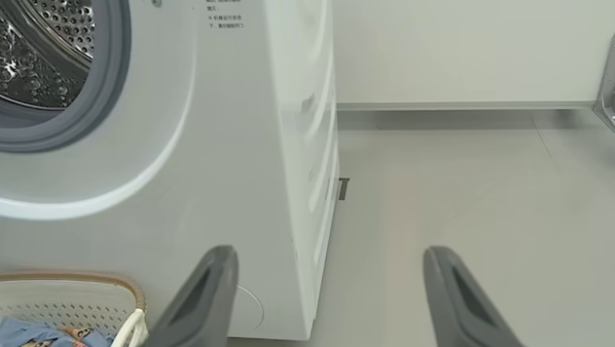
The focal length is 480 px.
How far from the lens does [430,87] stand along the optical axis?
3.601 feet

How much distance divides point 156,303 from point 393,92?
0.73 metres

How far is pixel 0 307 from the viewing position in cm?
59.4

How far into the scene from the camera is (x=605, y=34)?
998 mm

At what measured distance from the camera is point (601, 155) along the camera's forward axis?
101.5 cm

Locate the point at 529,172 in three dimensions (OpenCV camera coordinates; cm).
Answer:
(45.2, -0.3, 98.2)

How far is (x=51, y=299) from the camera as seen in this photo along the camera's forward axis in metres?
0.58

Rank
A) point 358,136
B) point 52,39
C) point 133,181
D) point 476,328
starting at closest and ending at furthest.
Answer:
point 476,328 < point 133,181 < point 52,39 < point 358,136

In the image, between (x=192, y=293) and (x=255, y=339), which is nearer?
(x=192, y=293)

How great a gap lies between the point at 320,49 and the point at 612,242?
22.32 inches

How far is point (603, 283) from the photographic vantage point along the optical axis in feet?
2.27

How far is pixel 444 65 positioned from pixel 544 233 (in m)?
0.44

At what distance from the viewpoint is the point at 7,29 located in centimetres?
77.0

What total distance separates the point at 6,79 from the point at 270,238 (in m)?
0.51

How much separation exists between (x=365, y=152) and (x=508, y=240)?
15.88 inches

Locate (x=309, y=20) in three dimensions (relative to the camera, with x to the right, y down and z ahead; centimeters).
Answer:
(0.2, -18.3, 61.8)

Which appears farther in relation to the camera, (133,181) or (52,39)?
(52,39)

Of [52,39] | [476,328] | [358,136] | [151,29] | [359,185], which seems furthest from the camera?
[358,136]

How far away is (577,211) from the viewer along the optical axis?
2.793 feet

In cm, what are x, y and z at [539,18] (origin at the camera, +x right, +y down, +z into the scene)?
(46.1, -30.6, 100.1)

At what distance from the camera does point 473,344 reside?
3.19 inches

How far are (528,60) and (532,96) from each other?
0.269 feet

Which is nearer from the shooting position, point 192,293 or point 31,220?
point 192,293
